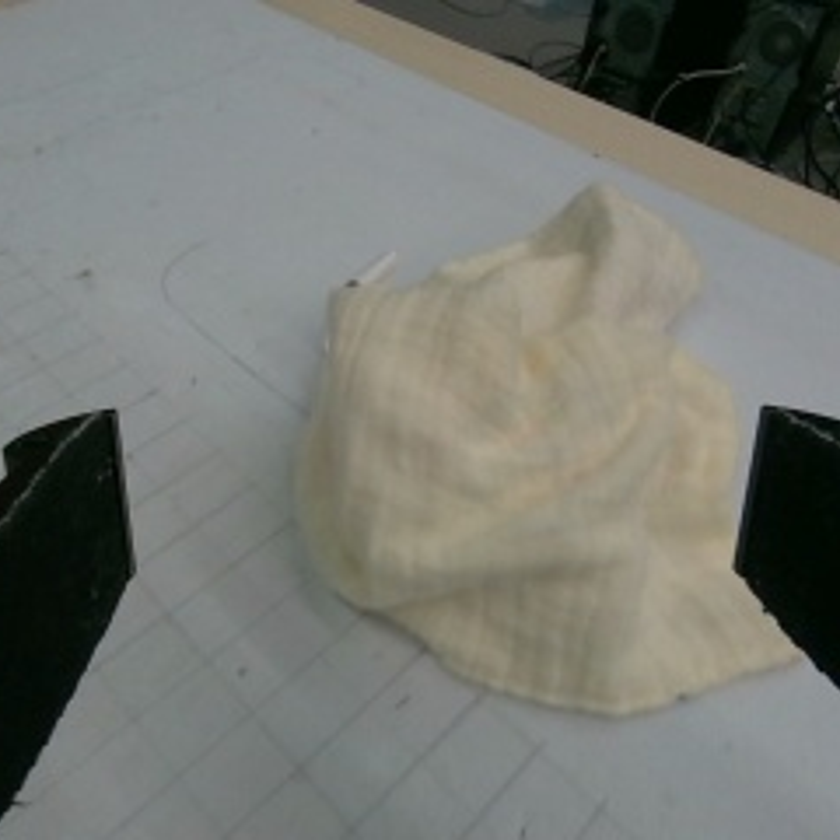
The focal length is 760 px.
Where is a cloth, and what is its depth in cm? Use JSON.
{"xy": [516, 463], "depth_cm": 20.2}
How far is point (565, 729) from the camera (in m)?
0.199
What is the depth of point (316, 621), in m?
0.219
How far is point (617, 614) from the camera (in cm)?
19.9
